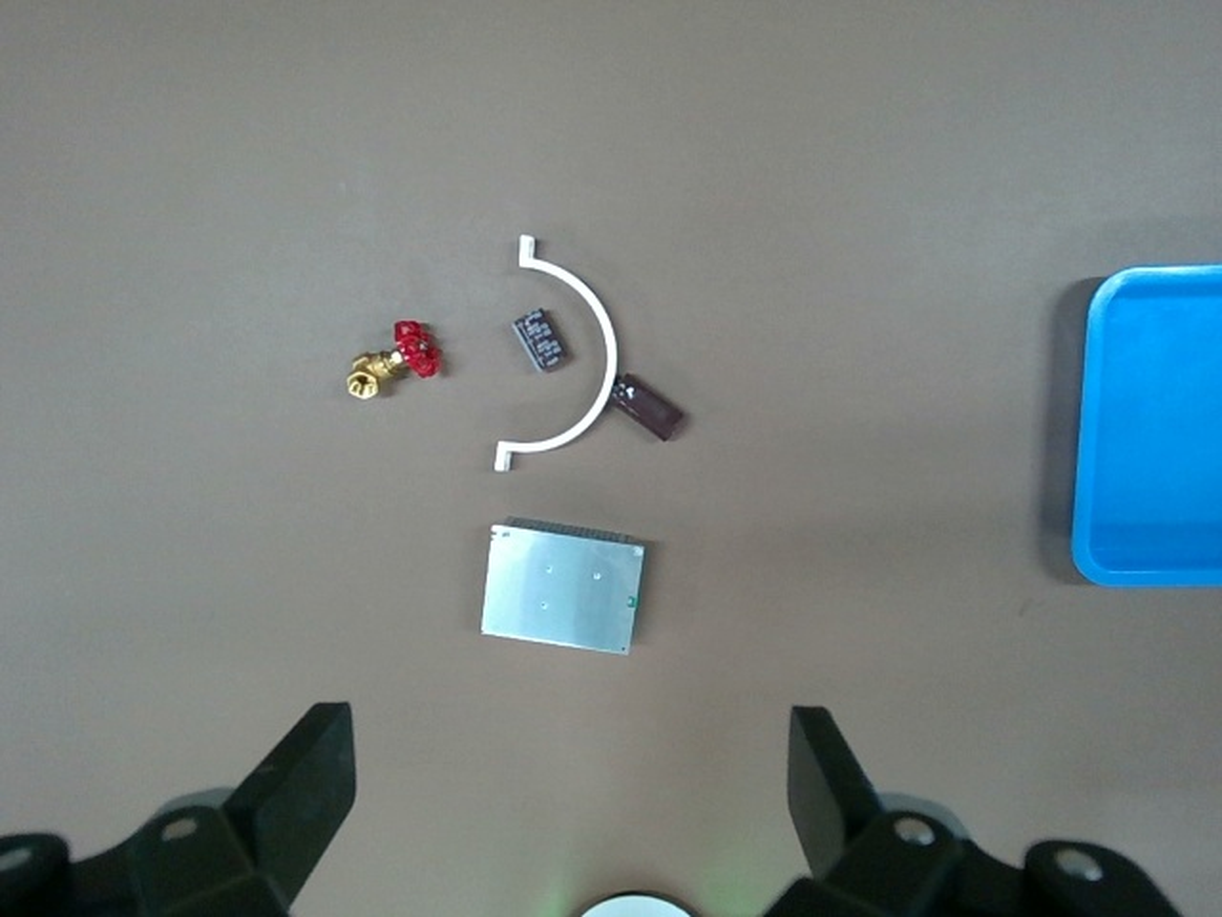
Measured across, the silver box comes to 0.127 m.
